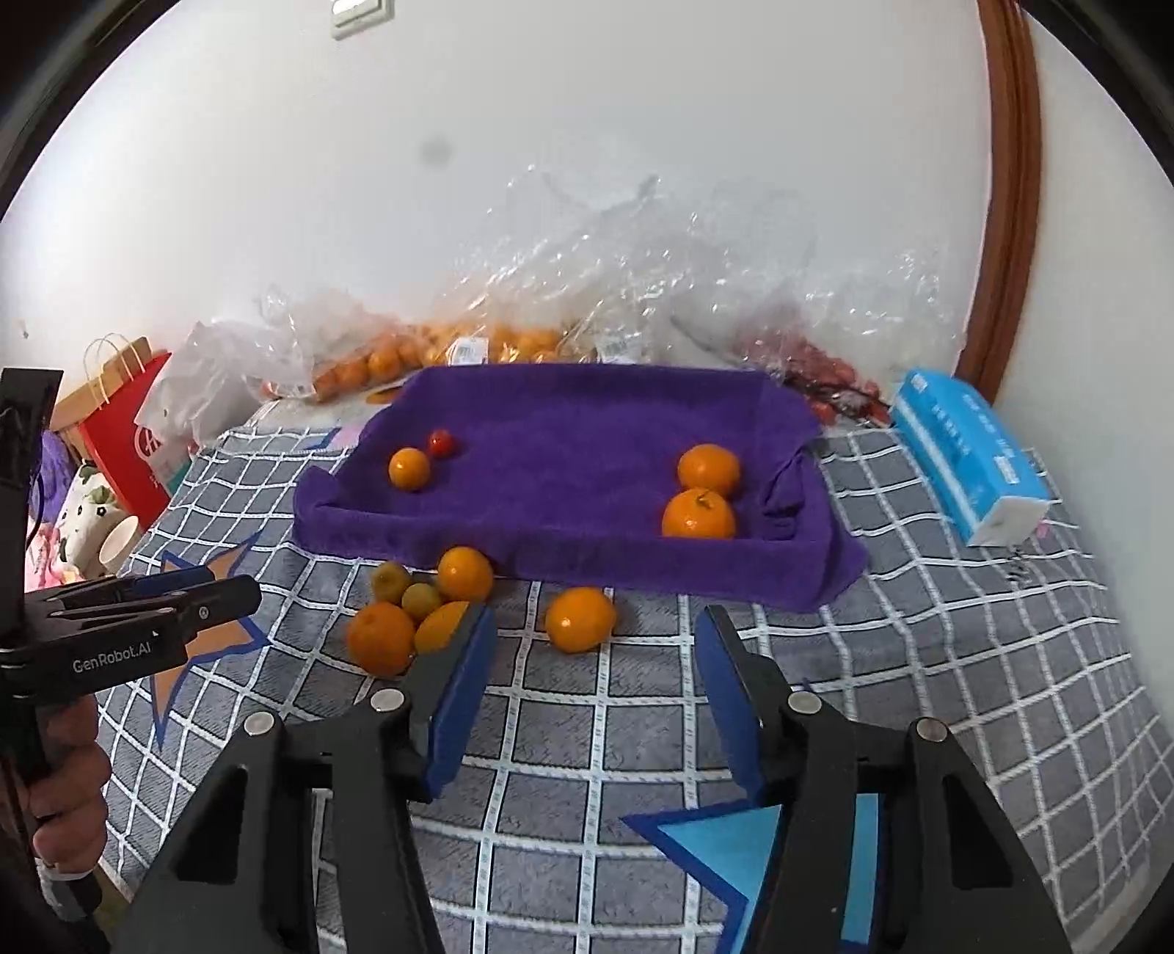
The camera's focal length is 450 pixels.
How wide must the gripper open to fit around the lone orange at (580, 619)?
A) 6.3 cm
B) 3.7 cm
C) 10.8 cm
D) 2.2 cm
B)
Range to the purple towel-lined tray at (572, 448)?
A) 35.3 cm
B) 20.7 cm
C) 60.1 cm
A)
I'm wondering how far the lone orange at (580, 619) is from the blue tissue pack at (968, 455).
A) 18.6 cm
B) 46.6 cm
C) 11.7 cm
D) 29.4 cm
D)
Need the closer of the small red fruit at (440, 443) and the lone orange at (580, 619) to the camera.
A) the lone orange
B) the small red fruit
A)
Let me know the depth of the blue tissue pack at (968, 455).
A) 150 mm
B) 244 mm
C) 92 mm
B)
